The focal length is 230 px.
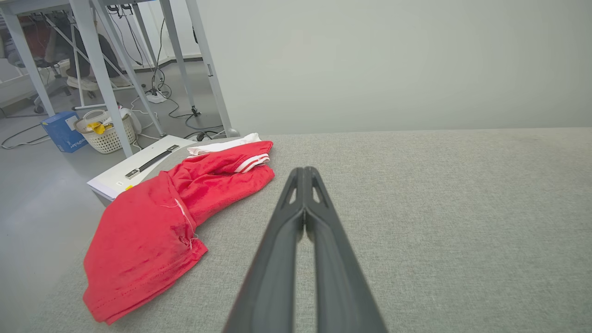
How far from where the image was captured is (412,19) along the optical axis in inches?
18.74

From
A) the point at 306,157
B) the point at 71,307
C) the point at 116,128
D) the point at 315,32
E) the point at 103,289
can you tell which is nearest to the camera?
the point at 103,289

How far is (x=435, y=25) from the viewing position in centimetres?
47.6

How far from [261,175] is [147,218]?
144 millimetres

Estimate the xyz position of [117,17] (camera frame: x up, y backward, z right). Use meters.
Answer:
(1.098, -1.667, -1.376)

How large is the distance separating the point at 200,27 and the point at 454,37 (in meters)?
0.59

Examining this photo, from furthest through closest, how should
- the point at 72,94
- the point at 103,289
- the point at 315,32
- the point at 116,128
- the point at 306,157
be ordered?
the point at 72,94 > the point at 116,128 > the point at 315,32 > the point at 306,157 > the point at 103,289

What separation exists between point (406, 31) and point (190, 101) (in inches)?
49.73

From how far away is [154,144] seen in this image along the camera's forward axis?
0.81m

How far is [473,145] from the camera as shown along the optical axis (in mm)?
360

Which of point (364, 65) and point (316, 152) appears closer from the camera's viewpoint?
point (316, 152)

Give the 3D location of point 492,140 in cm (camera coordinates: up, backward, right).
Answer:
(3.2, -37.2, 33.5)

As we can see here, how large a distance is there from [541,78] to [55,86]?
110.22 inches

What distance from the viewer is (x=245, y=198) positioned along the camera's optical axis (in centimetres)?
30.6

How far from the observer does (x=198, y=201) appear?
27.9 cm

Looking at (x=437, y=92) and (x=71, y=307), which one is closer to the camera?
(x=71, y=307)

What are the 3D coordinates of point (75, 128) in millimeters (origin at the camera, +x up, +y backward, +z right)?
(146, -1042, -1058)

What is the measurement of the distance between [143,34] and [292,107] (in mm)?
1885

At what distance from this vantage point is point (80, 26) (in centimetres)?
69.0

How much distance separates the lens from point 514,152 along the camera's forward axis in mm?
336

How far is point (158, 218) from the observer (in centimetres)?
23.0

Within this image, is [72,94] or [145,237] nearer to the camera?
[145,237]

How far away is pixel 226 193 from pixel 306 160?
134 mm
